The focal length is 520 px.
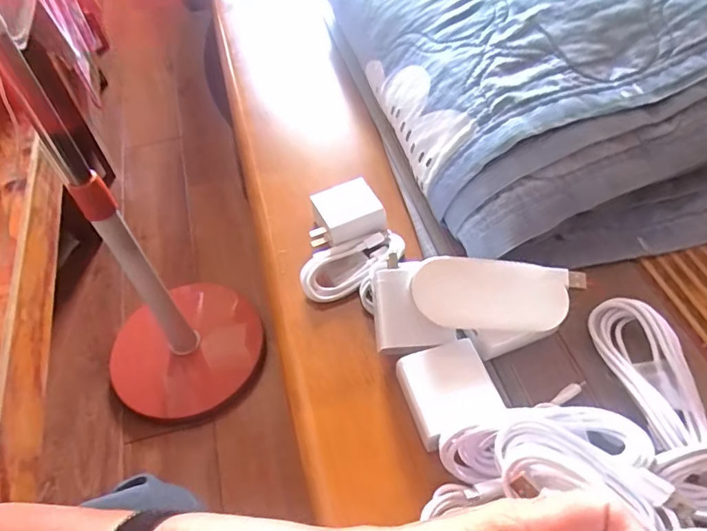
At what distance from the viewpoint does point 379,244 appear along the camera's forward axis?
17.12 inches

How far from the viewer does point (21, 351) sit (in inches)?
27.53

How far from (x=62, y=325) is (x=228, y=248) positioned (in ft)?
1.59

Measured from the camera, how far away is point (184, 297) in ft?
3.73

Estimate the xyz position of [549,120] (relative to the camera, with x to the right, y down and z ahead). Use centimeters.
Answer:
(15.8, -11.7, 41.4)

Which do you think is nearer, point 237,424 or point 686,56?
point 686,56

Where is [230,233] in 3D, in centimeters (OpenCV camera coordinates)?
(-32.8, -8.5, 137.7)

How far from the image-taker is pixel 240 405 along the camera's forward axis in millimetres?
874

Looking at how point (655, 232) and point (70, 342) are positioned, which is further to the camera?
point (70, 342)

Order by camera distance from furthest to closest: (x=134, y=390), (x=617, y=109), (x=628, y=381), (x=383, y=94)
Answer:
(x=134, y=390)
(x=383, y=94)
(x=617, y=109)
(x=628, y=381)

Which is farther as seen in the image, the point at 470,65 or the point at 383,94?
the point at 383,94

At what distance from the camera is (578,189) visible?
1.320 feet

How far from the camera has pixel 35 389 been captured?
0.69m

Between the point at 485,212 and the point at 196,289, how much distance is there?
2.817 feet

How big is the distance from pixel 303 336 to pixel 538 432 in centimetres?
18.3

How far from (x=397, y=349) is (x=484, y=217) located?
0.13m

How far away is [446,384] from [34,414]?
602mm

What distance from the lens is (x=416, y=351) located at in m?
0.35

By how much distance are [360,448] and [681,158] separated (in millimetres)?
354

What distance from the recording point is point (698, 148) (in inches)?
17.17

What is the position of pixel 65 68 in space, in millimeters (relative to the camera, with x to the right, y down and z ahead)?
(-549, -376, 983)

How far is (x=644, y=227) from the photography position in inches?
17.37

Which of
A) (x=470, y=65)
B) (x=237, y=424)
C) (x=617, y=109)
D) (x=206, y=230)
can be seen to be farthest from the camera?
(x=206, y=230)
